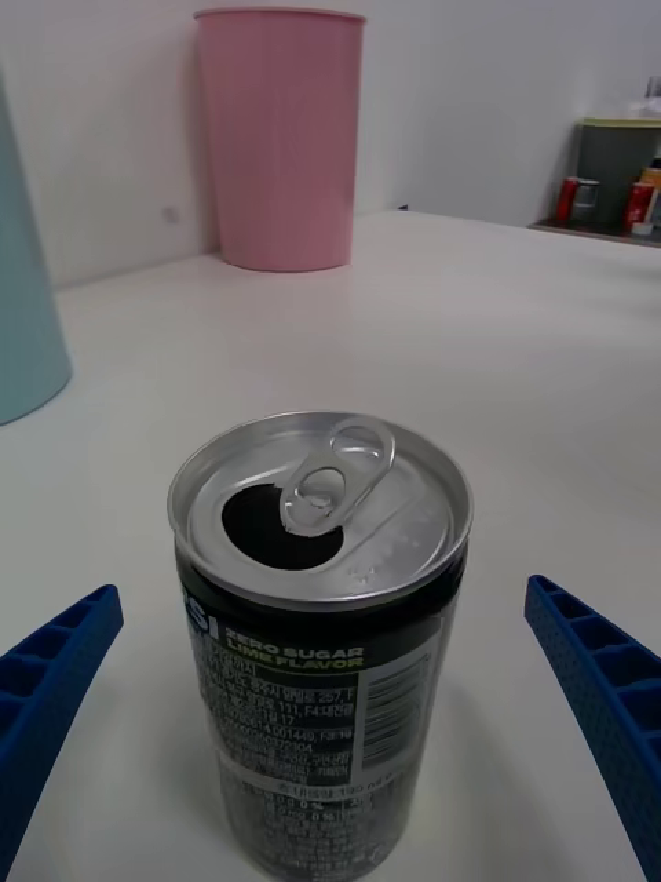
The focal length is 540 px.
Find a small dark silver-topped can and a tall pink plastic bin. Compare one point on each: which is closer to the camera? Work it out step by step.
Small dark silver-topped can: pixel (320, 596), depth ≈ 7.8 cm
Tall pink plastic bin: pixel (281, 108), depth ≈ 49.3 cm
Compare the depths: 7.8 < 49.3
Closer to the camera: small dark silver-topped can
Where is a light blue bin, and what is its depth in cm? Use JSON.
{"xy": [33, 356], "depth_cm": 31.5}
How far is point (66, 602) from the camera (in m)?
0.201
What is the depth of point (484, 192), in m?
1.117
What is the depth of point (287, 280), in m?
0.555
